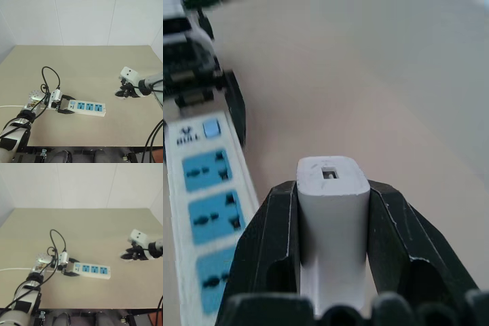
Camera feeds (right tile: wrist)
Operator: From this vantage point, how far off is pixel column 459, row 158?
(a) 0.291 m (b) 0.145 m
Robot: a
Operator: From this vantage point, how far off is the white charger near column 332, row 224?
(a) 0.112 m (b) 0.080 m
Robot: b
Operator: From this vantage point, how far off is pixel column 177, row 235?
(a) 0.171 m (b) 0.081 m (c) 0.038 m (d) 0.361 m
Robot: a
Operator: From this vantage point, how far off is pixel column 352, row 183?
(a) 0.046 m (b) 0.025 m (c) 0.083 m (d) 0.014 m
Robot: c
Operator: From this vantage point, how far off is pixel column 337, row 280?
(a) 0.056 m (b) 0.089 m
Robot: b
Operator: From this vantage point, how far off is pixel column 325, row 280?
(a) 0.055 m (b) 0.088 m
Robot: b
